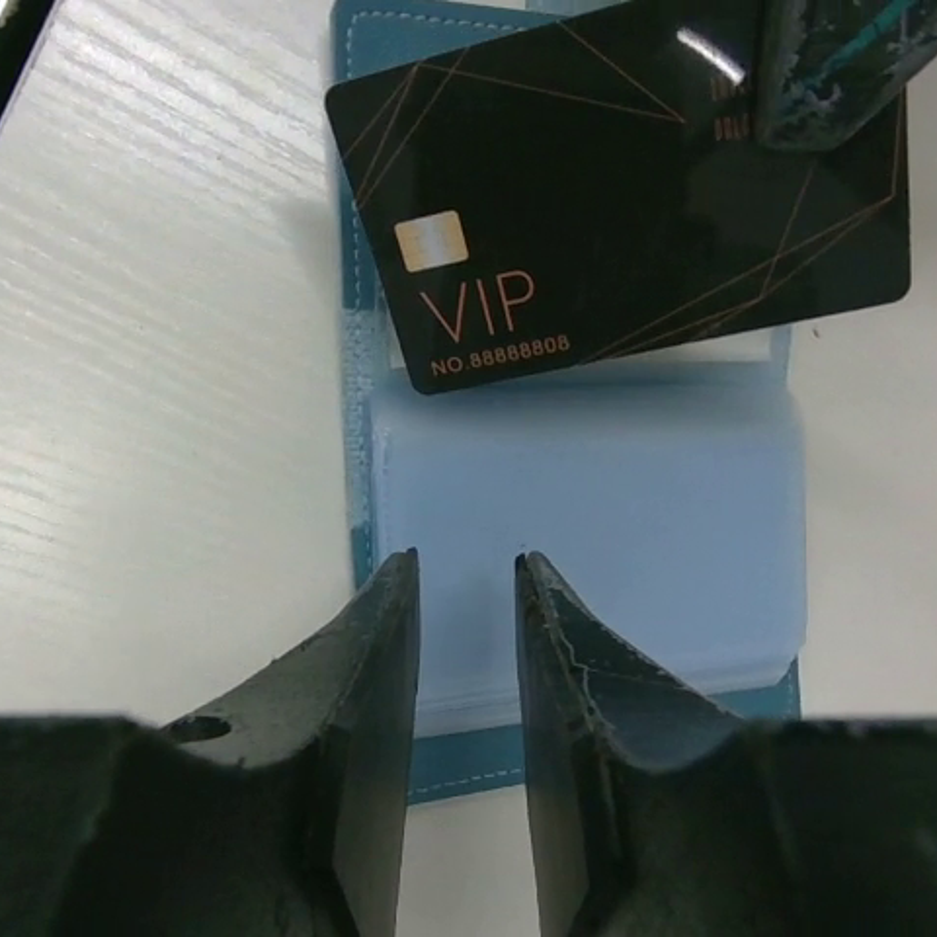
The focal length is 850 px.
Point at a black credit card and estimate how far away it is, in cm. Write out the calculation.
Location: (590, 225)
Opposite edges: (365, 230), (903, 122)
Size in pixels = sqrt((903 - 365)^2 + (230 - 122)^2) = 549 px
Real size ≈ 8.2 cm
Distance = focal length * real size / size in pixels = 850 * 8.2 / 549 = 12.7 cm
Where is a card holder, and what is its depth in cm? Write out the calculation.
Location: (619, 467)
Opposite edges: (347, 485), (801, 458)
Size in pixels = sqrt((801 - 347)^2 + (485 - 458)^2) = 455 px
Real size ≈ 10.0 cm
Distance = focal length * real size / size in pixels = 850 * 10.0 / 455 = 18.7 cm
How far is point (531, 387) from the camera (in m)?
0.171
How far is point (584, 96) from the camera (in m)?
0.122
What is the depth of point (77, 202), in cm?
14.9
